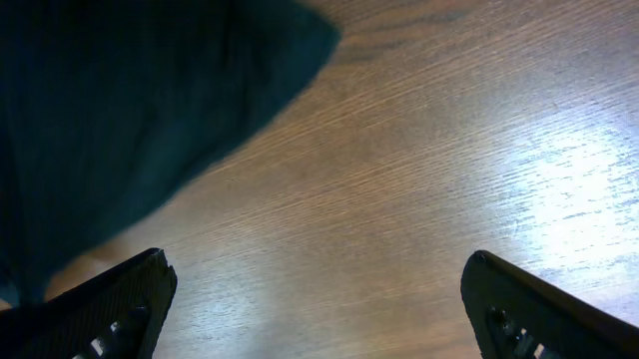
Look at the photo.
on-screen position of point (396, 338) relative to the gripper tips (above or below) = below
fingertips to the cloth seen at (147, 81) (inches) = 8.3
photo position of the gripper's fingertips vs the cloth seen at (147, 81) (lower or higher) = lower
